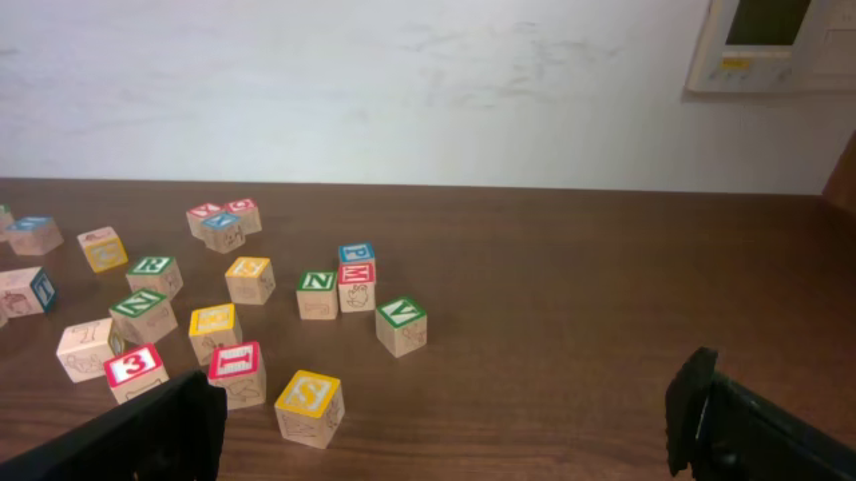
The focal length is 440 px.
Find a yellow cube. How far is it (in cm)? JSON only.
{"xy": [102, 246], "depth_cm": 42.1}
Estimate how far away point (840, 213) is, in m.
0.575
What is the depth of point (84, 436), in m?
0.062
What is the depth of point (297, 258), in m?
0.454
